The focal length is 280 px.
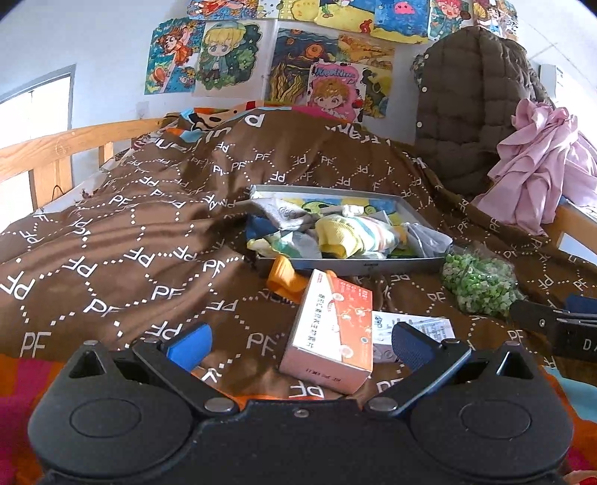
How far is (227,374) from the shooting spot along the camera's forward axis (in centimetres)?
22.7

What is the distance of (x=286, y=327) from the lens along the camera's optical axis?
0.988 feet

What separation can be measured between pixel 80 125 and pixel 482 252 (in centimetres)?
170.5

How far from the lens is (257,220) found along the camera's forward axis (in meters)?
0.416

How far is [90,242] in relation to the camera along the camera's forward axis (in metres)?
0.231

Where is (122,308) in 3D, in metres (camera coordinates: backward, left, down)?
(-0.213, 0.164, 0.046)

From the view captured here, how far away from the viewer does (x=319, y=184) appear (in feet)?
2.102

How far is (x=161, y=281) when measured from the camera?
28.1 centimetres

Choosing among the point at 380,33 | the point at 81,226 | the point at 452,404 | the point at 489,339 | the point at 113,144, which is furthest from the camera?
the point at 380,33

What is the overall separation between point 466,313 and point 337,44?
1.162 meters

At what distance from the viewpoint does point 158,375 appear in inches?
2.72

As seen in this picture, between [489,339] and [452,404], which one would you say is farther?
[489,339]

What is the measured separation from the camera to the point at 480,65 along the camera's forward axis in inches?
24.19

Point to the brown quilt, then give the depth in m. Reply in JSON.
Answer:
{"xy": [123, 238], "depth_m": 0.275}

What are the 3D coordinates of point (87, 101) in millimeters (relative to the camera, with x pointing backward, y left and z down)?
(-923, 1085, -789)

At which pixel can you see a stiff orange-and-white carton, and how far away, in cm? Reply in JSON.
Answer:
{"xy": [330, 329], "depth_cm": 25.9}

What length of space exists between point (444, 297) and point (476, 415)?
399mm

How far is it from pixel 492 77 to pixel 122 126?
1134mm

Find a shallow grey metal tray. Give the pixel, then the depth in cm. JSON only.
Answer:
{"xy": [355, 263], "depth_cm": 40.5}

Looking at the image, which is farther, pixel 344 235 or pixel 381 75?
pixel 381 75
